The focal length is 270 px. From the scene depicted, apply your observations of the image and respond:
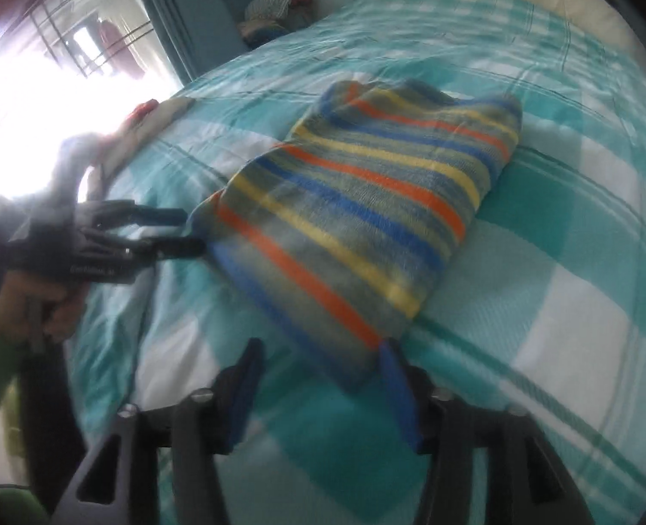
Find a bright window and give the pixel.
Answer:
[25,110]

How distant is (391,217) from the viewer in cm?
13.7

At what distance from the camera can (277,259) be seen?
152 millimetres

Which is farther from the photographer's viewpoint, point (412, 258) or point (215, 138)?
point (215, 138)

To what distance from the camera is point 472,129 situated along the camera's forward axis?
15.7cm

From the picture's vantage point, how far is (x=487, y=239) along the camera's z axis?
0.138m

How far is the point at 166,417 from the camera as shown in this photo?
0.208ft

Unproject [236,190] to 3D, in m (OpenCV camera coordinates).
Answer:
(-0.064, -0.055, 0.188)

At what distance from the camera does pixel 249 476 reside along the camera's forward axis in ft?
0.336

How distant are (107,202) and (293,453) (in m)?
0.259

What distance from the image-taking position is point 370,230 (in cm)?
13.9

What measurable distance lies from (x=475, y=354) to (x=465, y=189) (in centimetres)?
9.1

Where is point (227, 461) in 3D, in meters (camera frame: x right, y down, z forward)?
(-0.052, 0.109, 0.109)

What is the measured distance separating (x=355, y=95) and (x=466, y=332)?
0.230 m

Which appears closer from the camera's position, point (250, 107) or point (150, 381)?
point (150, 381)

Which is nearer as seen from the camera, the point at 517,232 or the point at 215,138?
the point at 517,232

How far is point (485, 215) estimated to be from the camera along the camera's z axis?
14.7cm
